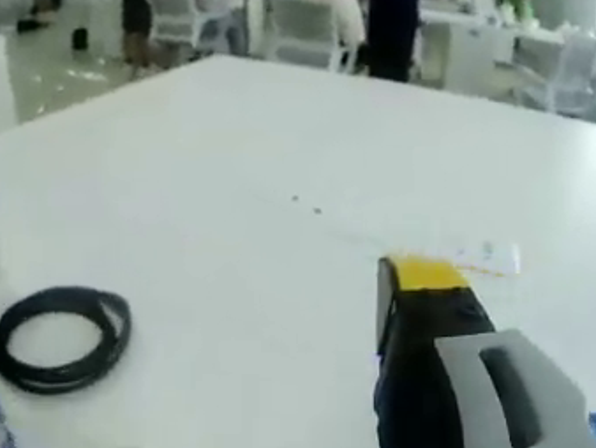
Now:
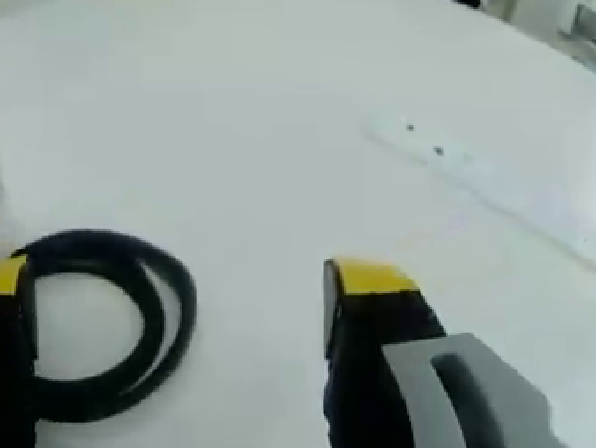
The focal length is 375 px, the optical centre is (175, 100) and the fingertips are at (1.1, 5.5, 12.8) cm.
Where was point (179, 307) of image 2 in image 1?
[122, 326]
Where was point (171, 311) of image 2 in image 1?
[119, 328]
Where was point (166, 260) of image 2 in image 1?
[114, 298]
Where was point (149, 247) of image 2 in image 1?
[104, 293]
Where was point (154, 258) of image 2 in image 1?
[107, 298]
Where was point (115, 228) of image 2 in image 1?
[81, 284]
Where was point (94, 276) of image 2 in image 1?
[67, 313]
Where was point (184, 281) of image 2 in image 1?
[124, 309]
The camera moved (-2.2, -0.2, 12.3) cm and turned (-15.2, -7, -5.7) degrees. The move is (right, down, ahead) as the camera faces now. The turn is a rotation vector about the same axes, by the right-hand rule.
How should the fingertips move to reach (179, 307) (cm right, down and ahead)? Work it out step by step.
Same point in image 1: (122, 326)
Lens distortion: too large to triangulate
Depth by eye ~ 15.9 cm
Right of the camera ~ 0.2 cm
Down from the camera ~ 9.9 cm
Offset = (right, down, depth) - fingertips = (0.2, 9.9, 15.9) - (1.1, 5.5, 12.8) = (-0.9, 4.4, 3.1) cm
Would closing now pinch that exact spot? no
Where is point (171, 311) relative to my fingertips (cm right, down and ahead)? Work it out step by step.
Same point in image 1: (119, 328)
Lens distortion: too large to triangulate
Depth by eye ~ 15.8 cm
Right of the camera ~ -0.2 cm
Down from the camera ~ 10.0 cm
Offset = (right, down, depth) - fingertips = (-0.2, 10.0, 15.8) - (1.1, 5.5, 12.8) = (-1.3, 4.5, 3.0) cm
Would closing now pinch that exact spot? no
